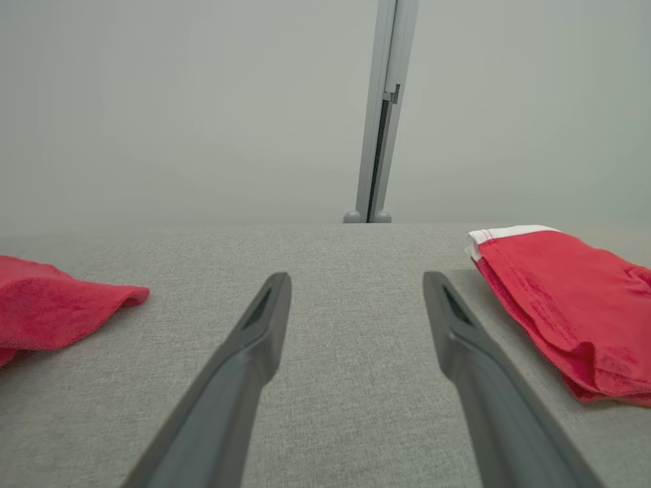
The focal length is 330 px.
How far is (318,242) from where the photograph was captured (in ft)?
1.17

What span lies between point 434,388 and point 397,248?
178mm

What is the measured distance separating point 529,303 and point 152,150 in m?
0.64

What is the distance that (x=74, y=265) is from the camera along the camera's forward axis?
0.30 meters

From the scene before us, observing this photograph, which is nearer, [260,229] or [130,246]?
[130,246]

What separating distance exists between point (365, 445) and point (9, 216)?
77.9cm

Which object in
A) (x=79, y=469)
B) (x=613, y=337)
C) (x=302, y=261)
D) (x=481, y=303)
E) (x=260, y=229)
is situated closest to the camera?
(x=79, y=469)

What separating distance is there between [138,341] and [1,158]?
60.2cm

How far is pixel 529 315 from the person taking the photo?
0.713ft

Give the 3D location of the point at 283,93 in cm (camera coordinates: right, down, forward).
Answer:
(-7.3, -26.3, 60.4)

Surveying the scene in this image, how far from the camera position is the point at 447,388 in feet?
0.63

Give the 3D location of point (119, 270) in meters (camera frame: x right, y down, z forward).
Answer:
(-0.171, 0.022, 0.295)

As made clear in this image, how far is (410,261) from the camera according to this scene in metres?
0.32

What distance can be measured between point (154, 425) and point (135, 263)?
0.17 metres

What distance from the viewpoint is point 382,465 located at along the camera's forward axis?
0.16 metres

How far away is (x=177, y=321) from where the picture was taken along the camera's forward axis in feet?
0.78

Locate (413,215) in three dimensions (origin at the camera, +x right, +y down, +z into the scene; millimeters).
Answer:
(204, -68, 762)

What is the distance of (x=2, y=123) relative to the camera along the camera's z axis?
57.1cm

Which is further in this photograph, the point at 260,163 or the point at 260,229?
the point at 260,163

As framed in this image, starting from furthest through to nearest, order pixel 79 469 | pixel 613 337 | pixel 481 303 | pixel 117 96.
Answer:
1. pixel 117 96
2. pixel 481 303
3. pixel 613 337
4. pixel 79 469

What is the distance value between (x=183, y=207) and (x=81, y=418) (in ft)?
1.82

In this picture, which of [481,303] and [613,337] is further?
[481,303]

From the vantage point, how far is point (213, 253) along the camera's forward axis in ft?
1.07
